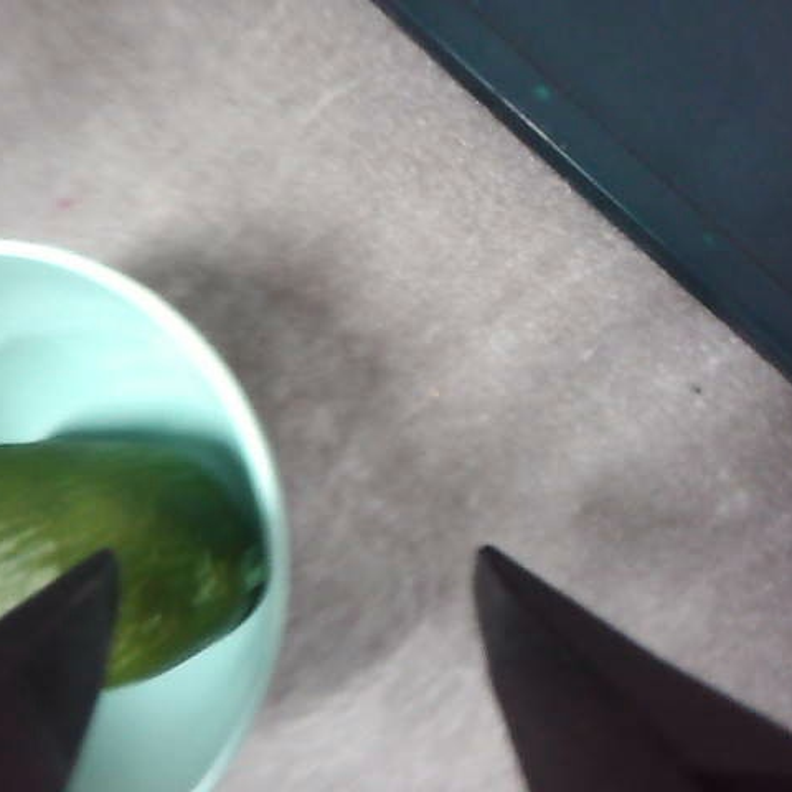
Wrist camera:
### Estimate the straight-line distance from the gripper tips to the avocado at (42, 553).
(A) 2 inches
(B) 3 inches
A

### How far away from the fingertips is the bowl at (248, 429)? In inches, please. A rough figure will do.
1 inch.

